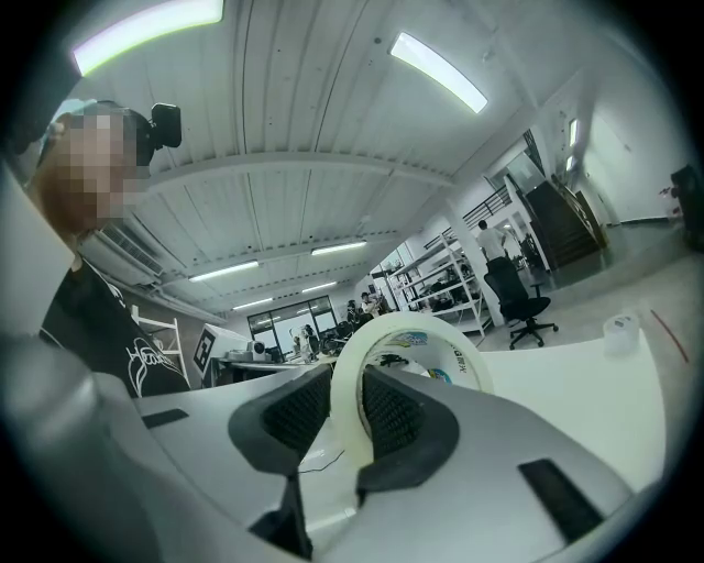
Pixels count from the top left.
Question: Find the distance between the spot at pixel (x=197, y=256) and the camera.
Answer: Depth: 174 centimetres.

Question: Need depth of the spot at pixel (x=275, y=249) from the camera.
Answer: 242 centimetres or so.

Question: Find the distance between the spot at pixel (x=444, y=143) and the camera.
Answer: Depth: 142 centimetres.

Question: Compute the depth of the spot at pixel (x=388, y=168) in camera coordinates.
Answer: 151 centimetres or so.

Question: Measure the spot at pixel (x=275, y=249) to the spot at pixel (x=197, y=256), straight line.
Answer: ~113 centimetres

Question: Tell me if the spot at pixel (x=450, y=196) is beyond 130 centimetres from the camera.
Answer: Yes

